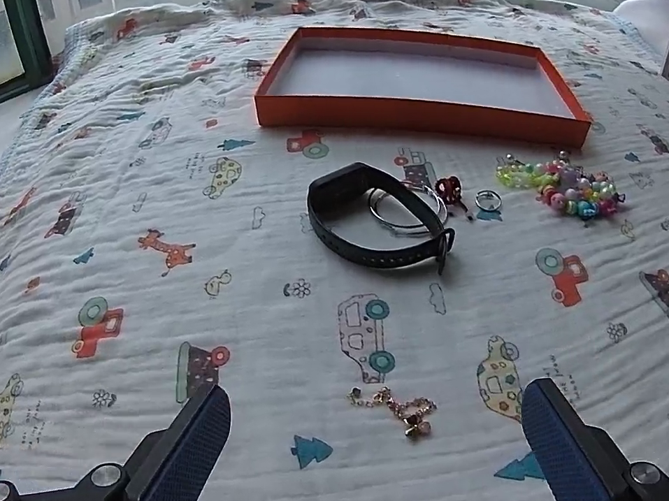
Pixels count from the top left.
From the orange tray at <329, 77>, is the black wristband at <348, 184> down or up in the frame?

down

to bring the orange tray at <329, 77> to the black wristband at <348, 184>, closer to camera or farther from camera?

closer

